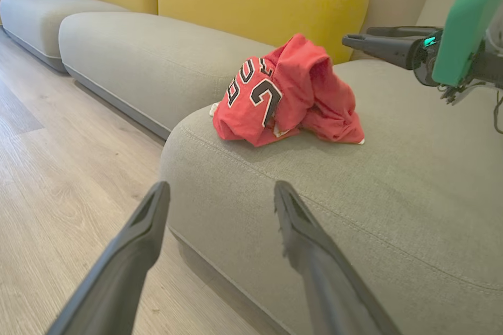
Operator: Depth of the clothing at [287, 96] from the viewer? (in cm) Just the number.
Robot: 37.4
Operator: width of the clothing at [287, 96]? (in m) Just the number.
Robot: 0.182
